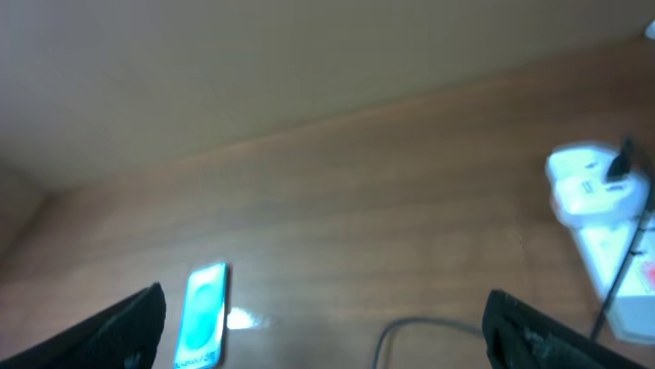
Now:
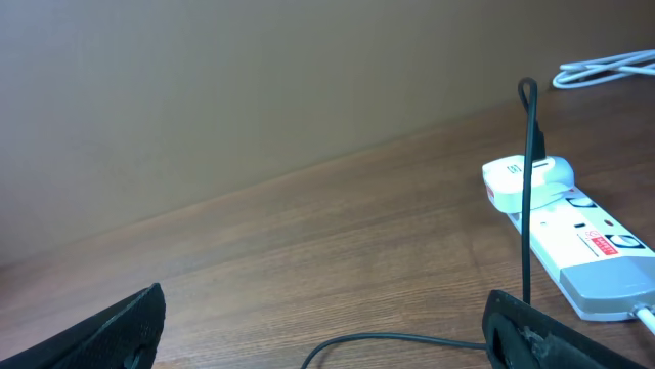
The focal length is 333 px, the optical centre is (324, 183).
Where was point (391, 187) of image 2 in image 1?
[447, 156]
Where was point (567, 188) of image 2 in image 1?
[635, 214]
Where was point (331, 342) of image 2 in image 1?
[398, 322]
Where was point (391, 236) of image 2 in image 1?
[448, 219]
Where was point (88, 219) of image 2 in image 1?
[140, 153]
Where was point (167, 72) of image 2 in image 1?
[206, 14]
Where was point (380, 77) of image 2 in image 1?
[445, 22]
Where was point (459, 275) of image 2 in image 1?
[512, 274]
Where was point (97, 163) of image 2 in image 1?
[142, 105]
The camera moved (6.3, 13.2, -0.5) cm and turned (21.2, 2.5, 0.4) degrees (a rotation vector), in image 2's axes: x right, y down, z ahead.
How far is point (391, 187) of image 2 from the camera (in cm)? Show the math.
Match in image 1: (447, 156)
Lens distortion: small
With the camera's turn undone = (447, 156) rotated by (-21.2, -2.5, -0.4) degrees = (435, 281)
Shift in y = 281 − 187 = 94 px
Pixels from centre = 281 − 183 = 98 px
Depth = (focal length × move down − pixels from centre × move ahead) ÷ shift = (333 × 13.2 − 98 × (-0.5)) ÷ 94 = (4395.6 − (-49)) ÷ 94 = 4444.6 ÷ 94 = 47.3 cm
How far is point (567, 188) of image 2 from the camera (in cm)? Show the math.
Match in image 1: (635, 214)
Lens distortion: small
With the camera's turn undone = (635, 214) rotated by (-21.2, -2.5, -0.4) degrees = (641, 342)
Shift in y = 342 − 188 = 154 px
Pixels from centre = 342 − 183 = 159 px
Depth = (focal length × move down − pixels from centre × move ahead) ÷ shift = (333 × 13.2 − 159 × (-0.5)) ÷ 154 = (4395.6 − (-79.5)) ÷ 154 = 4475.1 ÷ 154 = 29.1 cm
